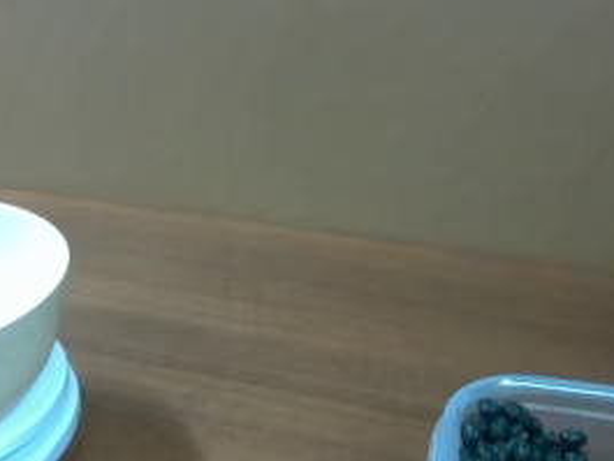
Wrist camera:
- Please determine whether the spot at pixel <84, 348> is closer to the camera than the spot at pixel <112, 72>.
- Yes
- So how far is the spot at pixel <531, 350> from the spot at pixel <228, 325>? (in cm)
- 19.8 cm
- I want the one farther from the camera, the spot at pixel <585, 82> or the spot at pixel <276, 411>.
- The spot at pixel <585, 82>
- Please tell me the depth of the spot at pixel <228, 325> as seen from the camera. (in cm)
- 49.5 cm
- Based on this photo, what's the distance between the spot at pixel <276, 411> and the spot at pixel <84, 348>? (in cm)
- 13.0 cm
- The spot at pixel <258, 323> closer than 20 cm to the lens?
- No
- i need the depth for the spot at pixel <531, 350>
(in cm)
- 49.2 cm
